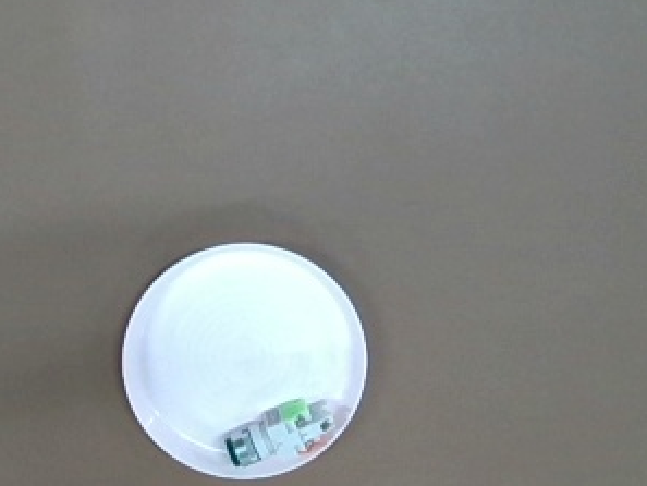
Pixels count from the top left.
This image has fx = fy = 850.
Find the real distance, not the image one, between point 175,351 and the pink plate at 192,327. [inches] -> About 0.9 in, straight-line.
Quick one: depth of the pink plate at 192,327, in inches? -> The depth is 25.0 in.
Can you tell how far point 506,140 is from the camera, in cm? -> 64.7 cm, roughly.
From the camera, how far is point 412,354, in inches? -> Around 26.2 in.
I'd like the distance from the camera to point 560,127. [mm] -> That's 650 mm.
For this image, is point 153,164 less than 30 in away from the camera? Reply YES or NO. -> YES
